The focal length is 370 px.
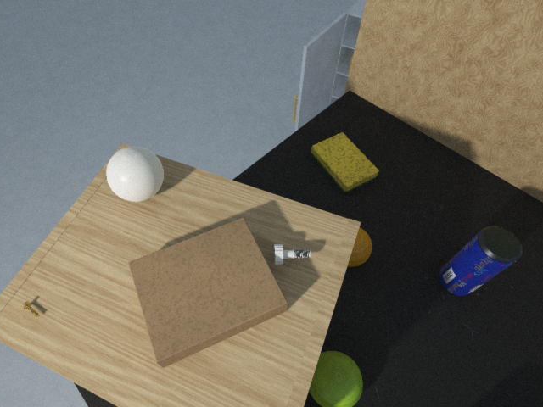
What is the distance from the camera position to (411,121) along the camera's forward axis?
0.788 metres

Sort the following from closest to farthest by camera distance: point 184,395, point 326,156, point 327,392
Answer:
1. point 184,395
2. point 327,392
3. point 326,156

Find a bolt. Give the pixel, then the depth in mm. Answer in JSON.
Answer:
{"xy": [288, 253], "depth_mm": 342}

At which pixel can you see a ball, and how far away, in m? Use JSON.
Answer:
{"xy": [135, 174], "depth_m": 0.342}

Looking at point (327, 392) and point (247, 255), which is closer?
point (247, 255)

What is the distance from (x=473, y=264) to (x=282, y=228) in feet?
1.008

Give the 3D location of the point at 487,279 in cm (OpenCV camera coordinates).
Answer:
(29.8, 10.6, 53.5)

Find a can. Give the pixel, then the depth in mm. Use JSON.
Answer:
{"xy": [480, 260], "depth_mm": 506}

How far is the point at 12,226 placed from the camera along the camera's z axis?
1653mm

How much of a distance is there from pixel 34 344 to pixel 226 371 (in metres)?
0.168

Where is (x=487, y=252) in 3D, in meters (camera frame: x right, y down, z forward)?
(0.274, 0.062, 0.491)

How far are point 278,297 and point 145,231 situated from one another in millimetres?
154

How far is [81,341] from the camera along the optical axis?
0.305 metres

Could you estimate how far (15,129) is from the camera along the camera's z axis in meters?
1.994

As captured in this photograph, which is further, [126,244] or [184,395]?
[126,244]

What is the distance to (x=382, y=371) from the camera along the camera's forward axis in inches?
20.92

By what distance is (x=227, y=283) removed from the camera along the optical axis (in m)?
0.312

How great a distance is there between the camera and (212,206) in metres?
0.384

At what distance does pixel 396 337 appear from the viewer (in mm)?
557

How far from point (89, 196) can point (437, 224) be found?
563 millimetres

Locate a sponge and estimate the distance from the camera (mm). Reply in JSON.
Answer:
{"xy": [344, 162], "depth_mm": 706}
